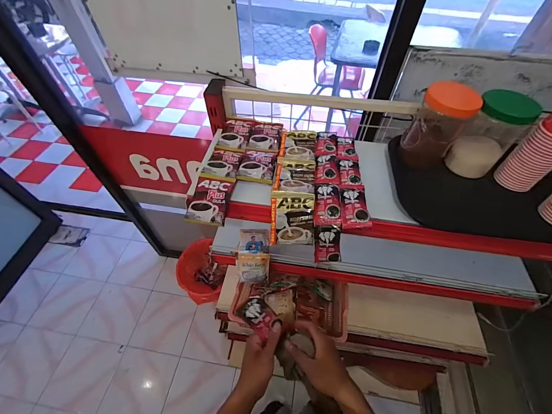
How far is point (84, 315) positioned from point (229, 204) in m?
1.58

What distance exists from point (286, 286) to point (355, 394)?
0.46m

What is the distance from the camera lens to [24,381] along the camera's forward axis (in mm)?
1368

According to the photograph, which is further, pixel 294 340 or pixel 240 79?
pixel 240 79

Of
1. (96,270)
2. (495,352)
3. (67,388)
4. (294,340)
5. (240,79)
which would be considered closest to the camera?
(294,340)

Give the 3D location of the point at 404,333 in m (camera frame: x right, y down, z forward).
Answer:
(0.426, 0.421, 0.855)

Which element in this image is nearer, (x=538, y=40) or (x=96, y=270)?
(x=538, y=40)

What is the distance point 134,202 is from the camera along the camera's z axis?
4.472 feet

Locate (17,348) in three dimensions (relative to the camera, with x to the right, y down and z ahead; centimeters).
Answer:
(-145.5, 79.8, 145.0)

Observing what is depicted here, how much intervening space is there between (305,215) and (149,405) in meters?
1.46

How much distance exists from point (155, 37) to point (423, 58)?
0.62 m

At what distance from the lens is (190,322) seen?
1475mm

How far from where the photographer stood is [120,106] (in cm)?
240.7

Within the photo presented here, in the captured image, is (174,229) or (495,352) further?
(174,229)

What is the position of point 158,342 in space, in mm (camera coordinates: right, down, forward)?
(-662, 762, 1450)

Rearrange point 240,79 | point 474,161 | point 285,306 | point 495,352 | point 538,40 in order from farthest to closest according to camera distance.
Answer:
point 538,40 → point 495,352 → point 285,306 → point 240,79 → point 474,161

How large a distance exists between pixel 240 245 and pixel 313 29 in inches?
85.20

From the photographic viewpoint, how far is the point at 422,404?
48.40 inches

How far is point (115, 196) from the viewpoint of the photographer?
121.8 cm

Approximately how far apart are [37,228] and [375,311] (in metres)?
2.14

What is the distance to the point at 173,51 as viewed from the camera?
2.026 ft

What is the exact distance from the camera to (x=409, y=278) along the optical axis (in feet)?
2.28

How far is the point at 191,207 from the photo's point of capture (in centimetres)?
50.9
